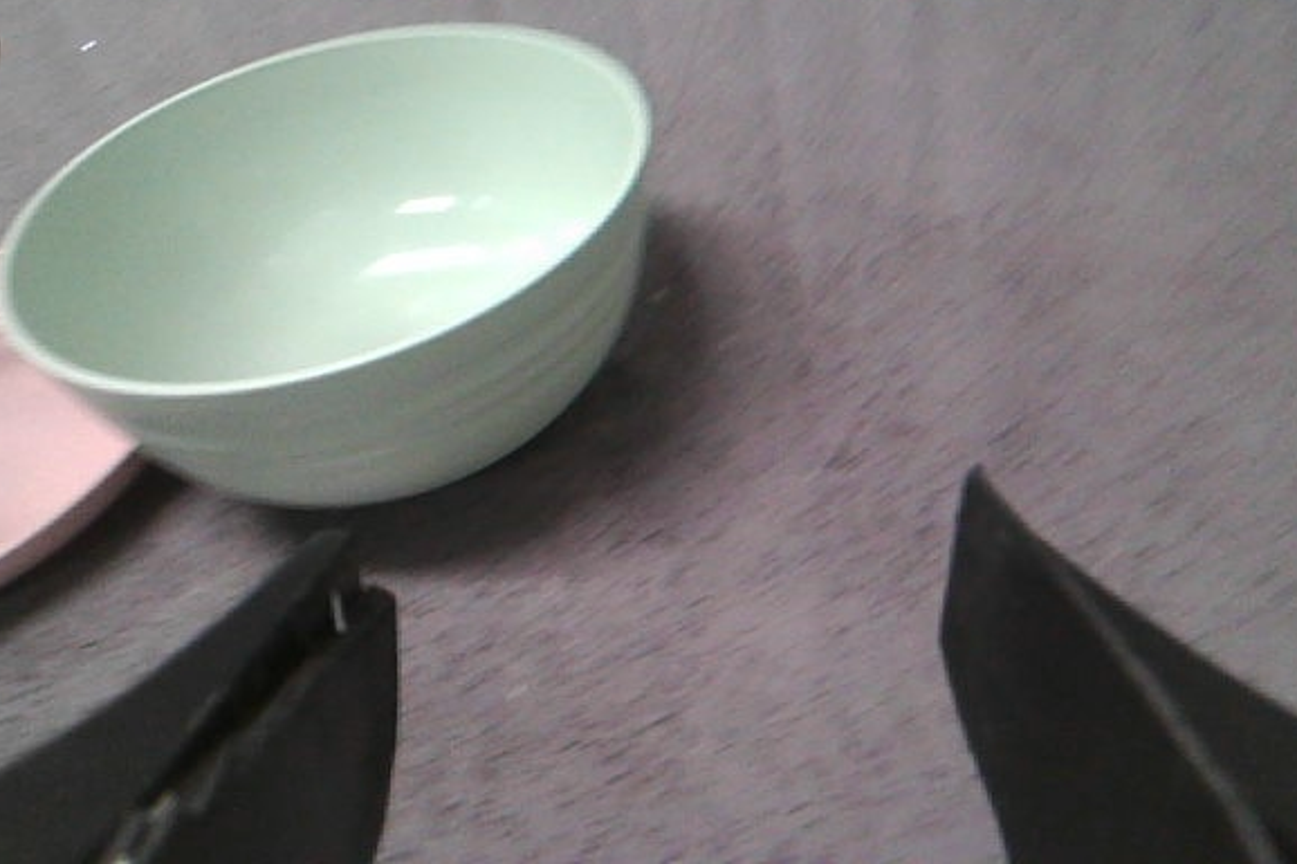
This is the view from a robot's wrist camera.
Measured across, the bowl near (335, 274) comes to 169 mm.
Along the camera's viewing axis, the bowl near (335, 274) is 428 mm out.
